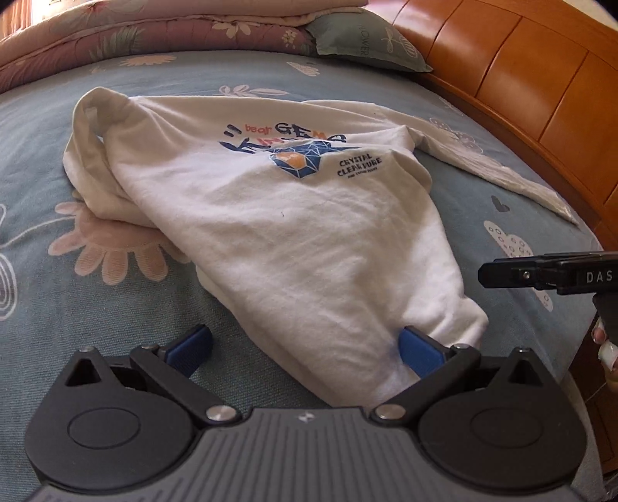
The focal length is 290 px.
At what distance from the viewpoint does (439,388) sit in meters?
0.067

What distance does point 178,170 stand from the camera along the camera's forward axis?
7.53 inches

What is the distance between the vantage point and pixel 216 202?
164 mm

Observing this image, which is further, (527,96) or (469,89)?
(469,89)

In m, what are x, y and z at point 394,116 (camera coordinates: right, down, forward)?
(0.136, -0.221, 0.389)

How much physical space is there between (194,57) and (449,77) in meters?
0.808

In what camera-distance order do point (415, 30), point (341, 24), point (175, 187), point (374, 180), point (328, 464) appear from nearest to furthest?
point (328, 464), point (175, 187), point (374, 180), point (341, 24), point (415, 30)

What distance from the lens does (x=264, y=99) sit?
1.008 feet

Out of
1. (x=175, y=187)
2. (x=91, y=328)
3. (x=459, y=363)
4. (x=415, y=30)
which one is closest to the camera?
(x=459, y=363)

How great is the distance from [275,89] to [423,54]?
2.586ft

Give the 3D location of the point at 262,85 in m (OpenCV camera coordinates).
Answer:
(-0.076, -0.306, 0.433)

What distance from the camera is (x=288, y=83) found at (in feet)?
1.520

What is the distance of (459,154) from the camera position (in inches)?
15.88

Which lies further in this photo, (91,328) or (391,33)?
(391,33)

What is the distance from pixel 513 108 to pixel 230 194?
0.879m

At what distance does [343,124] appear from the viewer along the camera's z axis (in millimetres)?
335

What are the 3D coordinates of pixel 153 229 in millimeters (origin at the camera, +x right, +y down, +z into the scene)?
(-107, -22, 183)

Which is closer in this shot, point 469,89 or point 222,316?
point 222,316

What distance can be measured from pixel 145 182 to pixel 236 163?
7.1 centimetres

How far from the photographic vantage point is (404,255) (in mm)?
173

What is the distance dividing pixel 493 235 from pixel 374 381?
0.263 metres

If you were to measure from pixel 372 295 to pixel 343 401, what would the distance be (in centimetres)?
5.6

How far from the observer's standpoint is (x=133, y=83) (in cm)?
37.7
